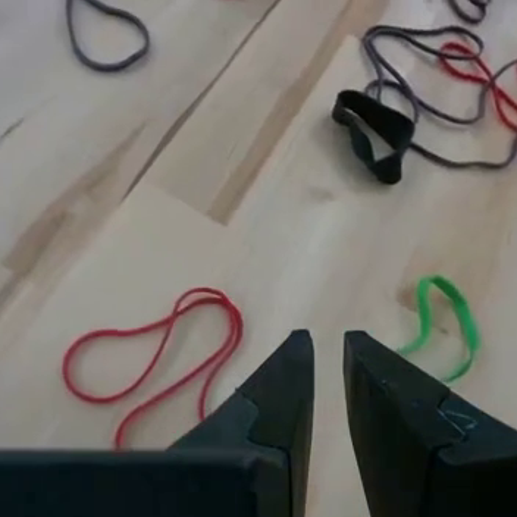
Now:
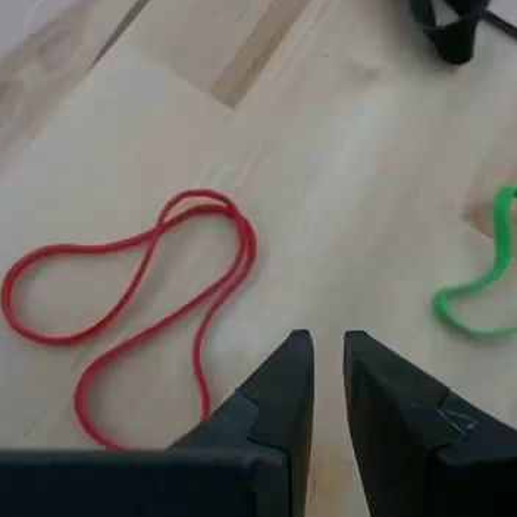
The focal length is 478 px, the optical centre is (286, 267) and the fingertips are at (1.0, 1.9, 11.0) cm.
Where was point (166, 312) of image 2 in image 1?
[179, 377]
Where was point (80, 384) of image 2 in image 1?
[118, 431]
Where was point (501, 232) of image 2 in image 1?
[423, 308]
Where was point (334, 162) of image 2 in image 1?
[298, 262]
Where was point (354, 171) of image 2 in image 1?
[313, 268]
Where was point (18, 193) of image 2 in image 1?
[73, 292]
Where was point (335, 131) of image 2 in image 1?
[299, 239]
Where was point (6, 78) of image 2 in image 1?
[64, 210]
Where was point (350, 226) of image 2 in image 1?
[311, 309]
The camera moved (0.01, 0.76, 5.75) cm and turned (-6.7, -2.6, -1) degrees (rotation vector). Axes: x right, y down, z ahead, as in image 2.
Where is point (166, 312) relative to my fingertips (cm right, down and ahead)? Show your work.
Match in image 1: (179, 377)
Lens distortion: small
Without the rotation = (179, 377) rotated by (6.7, 2.6, 1) degrees = (202, 317)
Shift in x = 202 - 166 = 36 px
Pixels from centre = 202 - 286 = -84 px
Depth = (focal length * move right - pixels from centre * move ahead) / shift = (478 * 0.01 - (-84) * 5.75) / 36 = (4.78 - (-483)) / 36 = 487.78 / 36 = 13.5 cm
Right of the camera = (x - centre x) * depth / focal length = (166 - 286) * 13.5 / 478 = -3.4 cm
Down from the camera = (y - centre y) * depth / focal length = (312 - 267) * 13.5 / 478 = 1.3 cm
From the fingertips = (right, down, depth) - fingertips = (-3.4, 1.3, 13.5) - (1.0, 1.9, 11.0) = (-4.4, -0.6, 2.5) cm
Between the fingers? no
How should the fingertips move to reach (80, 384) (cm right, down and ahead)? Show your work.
Match in image 1: (118, 431)
Lens distortion: small
Without the rotation = (118, 431) rotated by (6.7, 2.6, 1) degrees = (145, 366)
Shift in x = 145 - 80 = 65 px
Pixels from centre = 145 - 286 = -141 px
Depth = (focal length * move right - pixels from centre * move ahead) / shift = (478 * 0.01 - (-141) * 5.75) / 65 = (4.78 - (-810.75)) / 65 = 815.53 / 65 = 12.5 cm
Right of the camera = (x - centre x) * depth / focal length = (80 - 286) * 12.5 / 478 = -5.4 cm
Down from the camera = (y - centre y) * depth / focal length = (384 - 267) * 12.5 / 478 = 3.1 cm
From the fingertips = (right, down, depth) - fingertips = (-5.4, 3.1, 12.5) - (1.0, 1.9, 11.0) = (-6.4, 1.2, 1.5) cm
Between the fingers? no
